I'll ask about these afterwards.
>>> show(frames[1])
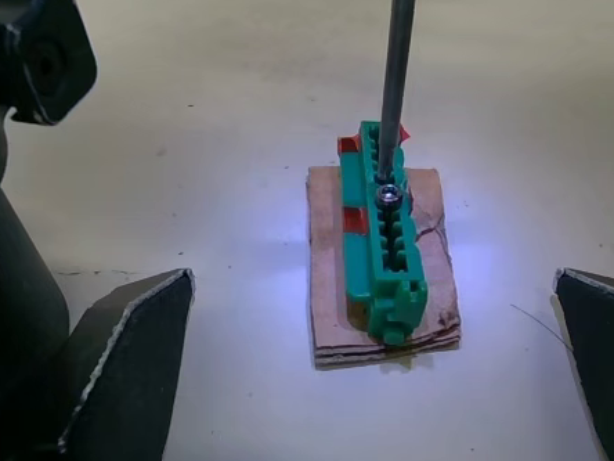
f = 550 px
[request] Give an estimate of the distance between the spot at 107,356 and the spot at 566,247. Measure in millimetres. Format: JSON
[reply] {"result_mm": 91}
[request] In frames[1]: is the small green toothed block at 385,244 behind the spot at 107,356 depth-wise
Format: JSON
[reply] {"result": true}
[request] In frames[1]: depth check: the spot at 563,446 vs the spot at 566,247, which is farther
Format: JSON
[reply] {"result": "spot at 566,247"}
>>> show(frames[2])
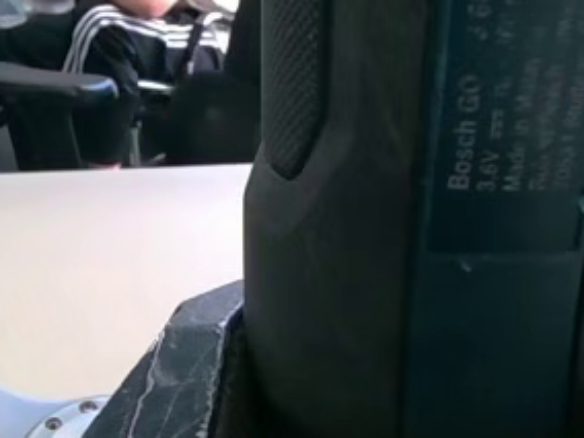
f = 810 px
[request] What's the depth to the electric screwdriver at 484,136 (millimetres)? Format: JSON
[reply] {"result_mm": 57}
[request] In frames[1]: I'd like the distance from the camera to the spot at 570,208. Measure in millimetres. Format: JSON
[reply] {"result_mm": 119}
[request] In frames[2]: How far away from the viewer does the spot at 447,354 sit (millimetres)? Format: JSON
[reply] {"result_mm": 63}
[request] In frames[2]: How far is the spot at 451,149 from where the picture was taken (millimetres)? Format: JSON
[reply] {"result_mm": 57}
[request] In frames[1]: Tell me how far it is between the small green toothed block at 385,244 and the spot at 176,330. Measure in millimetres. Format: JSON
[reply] {"result_mm": 39}
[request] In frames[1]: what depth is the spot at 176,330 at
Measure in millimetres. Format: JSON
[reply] {"result_mm": 95}
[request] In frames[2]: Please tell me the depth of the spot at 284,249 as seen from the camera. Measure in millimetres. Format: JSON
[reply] {"result_mm": 67}
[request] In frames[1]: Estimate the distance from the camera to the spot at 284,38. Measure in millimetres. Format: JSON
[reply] {"result_mm": 176}
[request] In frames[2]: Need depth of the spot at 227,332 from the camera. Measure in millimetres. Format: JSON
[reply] {"result_mm": 77}
